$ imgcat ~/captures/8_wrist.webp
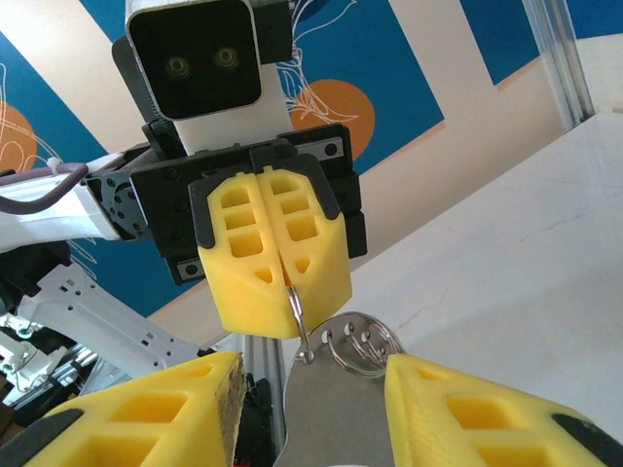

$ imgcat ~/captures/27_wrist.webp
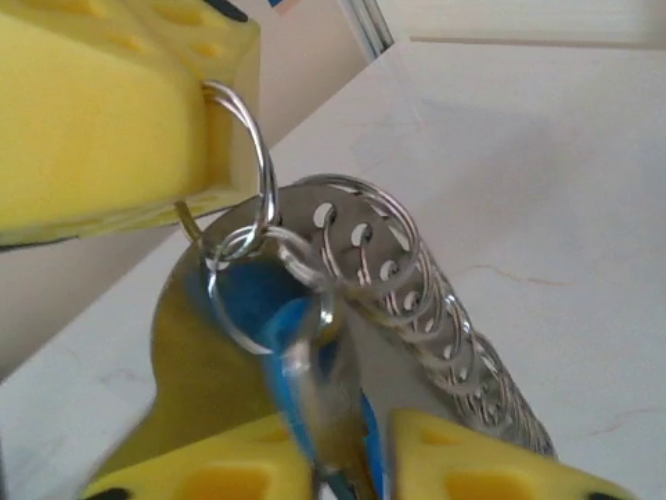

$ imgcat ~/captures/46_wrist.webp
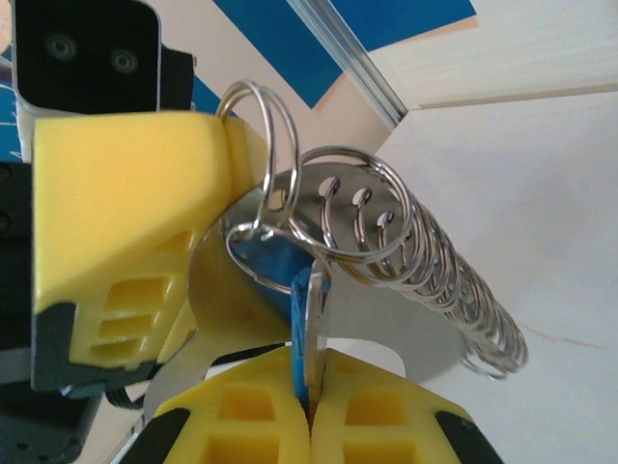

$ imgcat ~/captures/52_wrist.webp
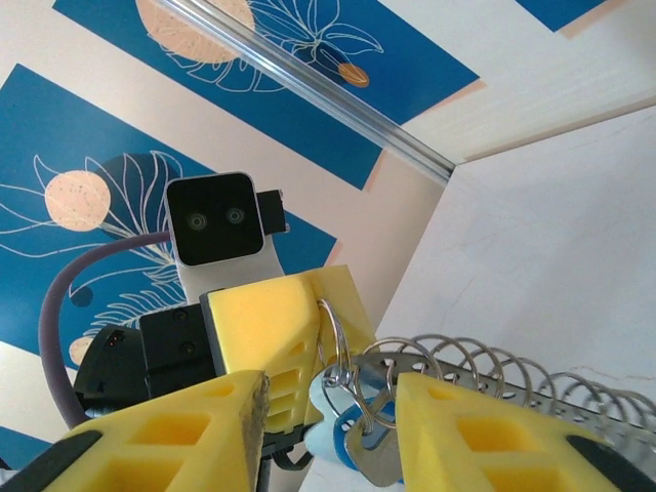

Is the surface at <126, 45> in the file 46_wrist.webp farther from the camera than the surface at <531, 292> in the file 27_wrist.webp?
Nope
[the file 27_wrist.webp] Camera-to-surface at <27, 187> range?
7.5 centimetres
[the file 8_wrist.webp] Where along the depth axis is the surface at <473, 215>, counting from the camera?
65.3 centimetres
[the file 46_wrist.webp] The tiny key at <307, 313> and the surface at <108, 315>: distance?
3.7 centimetres
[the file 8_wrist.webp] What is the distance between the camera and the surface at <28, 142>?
63.1 centimetres
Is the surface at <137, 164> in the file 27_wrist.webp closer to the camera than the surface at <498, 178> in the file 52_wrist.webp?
Yep
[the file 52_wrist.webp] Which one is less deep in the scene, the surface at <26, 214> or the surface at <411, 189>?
The surface at <26, 214>
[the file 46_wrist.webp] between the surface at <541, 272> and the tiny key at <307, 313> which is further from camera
The surface at <541, 272>
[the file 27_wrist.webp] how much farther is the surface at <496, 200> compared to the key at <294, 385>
39.7 centimetres
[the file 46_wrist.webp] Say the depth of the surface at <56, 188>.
6.2 centimetres
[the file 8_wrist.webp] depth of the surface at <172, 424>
6.1 centimetres
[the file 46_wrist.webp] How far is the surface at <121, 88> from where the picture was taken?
13.0 centimetres
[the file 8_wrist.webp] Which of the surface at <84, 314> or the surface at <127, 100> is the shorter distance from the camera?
The surface at <84, 314>
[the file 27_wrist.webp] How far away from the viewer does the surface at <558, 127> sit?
49.3 centimetres
